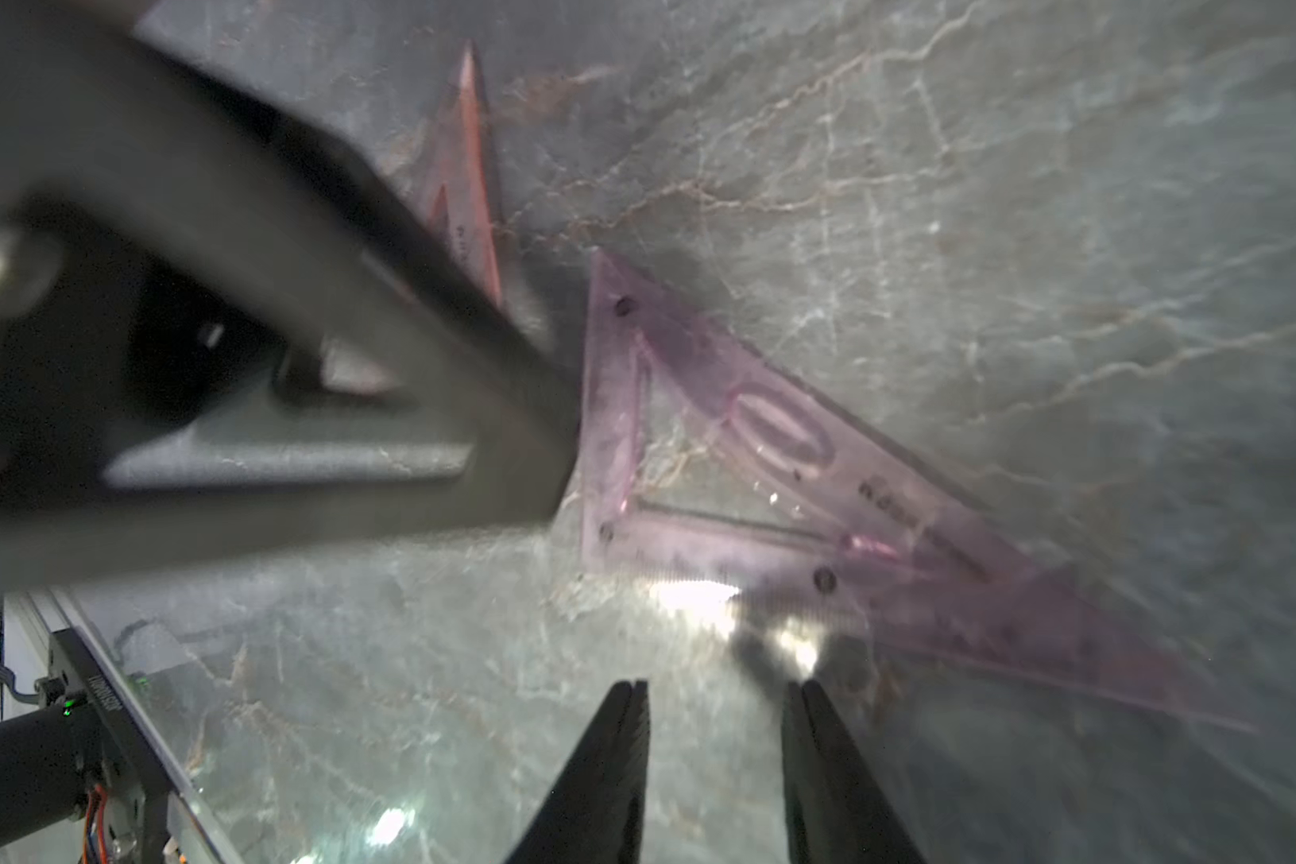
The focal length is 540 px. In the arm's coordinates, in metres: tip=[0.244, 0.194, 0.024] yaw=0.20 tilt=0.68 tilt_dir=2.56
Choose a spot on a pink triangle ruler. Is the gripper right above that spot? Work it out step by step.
Pink triangle ruler: pixel (893, 552)
Where the gripper would land: (748, 682)
Error right in the image ≈ 0.027 m
Error up in the image ≈ 0.028 m
Image right, in the arm's axes = (cos(yaw), sin(yaw)) = (cos(0.20), sin(0.20)) = (0.980, 0.199)
Image up, in the arm's axes = (-sin(yaw), cos(yaw)) = (-0.199, 0.980)
Move = error right × image right + error up × image up = 0.027 × (0.980, 0.199) + 0.028 × (-0.199, 0.980) = (0.021, 0.033) m
New position = tip + move = (0.244, 0.194) + (0.021, 0.033) = (0.265, 0.227) m
Length of the move = √(0.021² + 0.033²) = 0.039 m
Lined up (within 0.02 m)? 0.039 ≥ 0.02, so no
